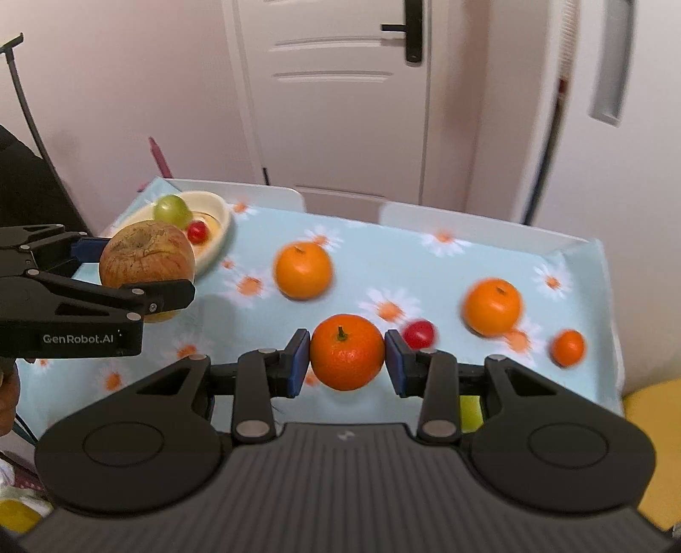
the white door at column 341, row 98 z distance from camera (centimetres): 112.8
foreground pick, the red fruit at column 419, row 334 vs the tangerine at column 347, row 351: tangerine
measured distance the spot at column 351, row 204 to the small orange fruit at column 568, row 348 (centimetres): 132.1
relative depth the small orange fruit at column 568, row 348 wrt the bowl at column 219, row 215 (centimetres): -18.1
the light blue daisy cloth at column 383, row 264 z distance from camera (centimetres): 35.3
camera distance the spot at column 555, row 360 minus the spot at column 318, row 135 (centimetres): -103.4
